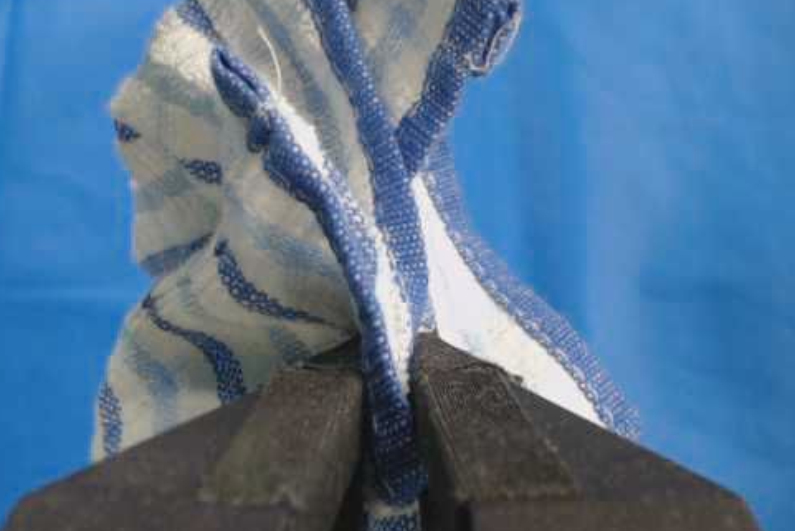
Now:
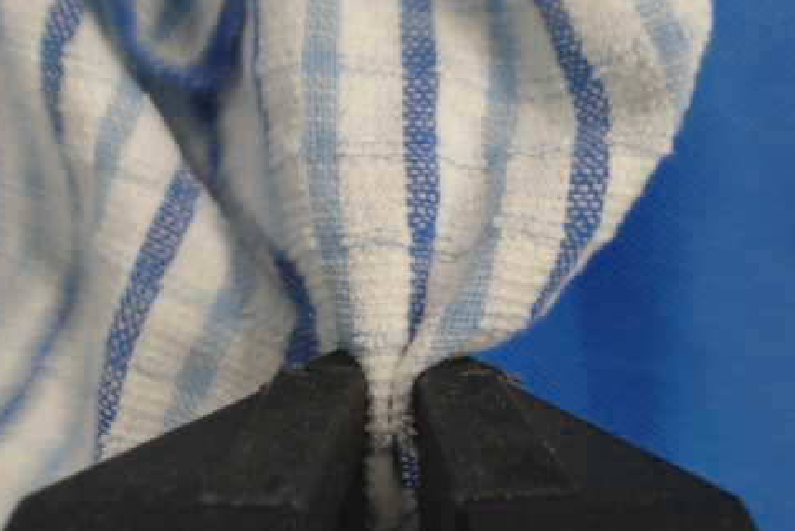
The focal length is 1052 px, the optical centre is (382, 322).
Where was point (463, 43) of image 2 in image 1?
hidden
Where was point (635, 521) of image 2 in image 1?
on the gripper
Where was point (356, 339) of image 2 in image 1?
moved
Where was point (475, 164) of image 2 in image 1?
hidden
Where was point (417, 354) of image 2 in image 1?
moved
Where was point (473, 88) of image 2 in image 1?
hidden
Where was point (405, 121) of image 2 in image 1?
hidden
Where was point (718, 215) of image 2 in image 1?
hidden
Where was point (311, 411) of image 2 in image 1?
on the gripper
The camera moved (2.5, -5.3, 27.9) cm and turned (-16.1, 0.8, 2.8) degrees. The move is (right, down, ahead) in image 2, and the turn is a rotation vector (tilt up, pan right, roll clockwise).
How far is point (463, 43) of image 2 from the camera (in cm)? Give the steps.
Match in image 1: hidden, so can't triangulate
Estimated depth ≈ 14.4 cm
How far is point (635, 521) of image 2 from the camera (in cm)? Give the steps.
Match in image 1: it moves with the camera, so can't triangulate
Estimated depth ≈ 8.8 cm
